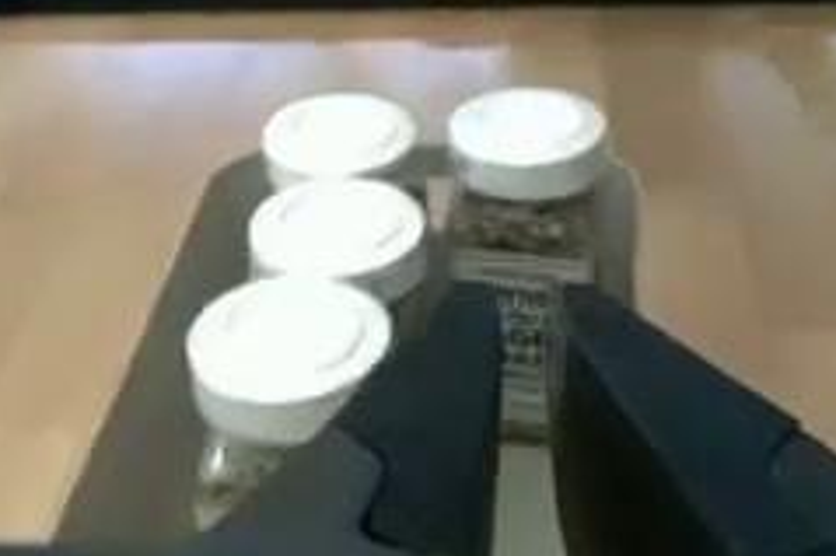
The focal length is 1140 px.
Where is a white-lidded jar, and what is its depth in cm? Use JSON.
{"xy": [337, 229], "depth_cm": 28.5}
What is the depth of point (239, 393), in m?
0.233
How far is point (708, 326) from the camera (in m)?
0.414
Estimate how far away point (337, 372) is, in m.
0.237
